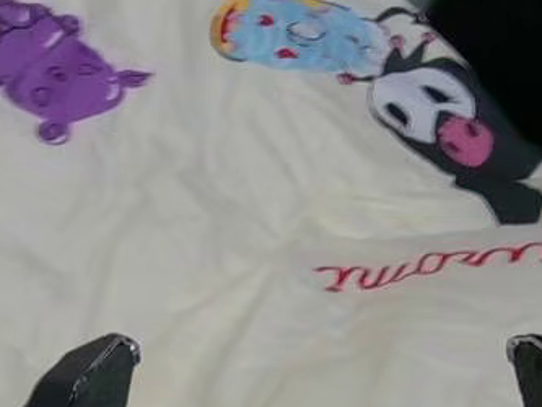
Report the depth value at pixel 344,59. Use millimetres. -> Approximately 537 millimetres.
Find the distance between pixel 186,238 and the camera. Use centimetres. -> Approximately 35.3 centimetres.
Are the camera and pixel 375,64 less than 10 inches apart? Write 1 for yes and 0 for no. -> 0
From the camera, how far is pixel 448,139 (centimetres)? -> Approximately 51.0 centimetres.
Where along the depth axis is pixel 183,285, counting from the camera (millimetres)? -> Approximately 326 millimetres.
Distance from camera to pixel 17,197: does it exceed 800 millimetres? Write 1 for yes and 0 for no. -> 0
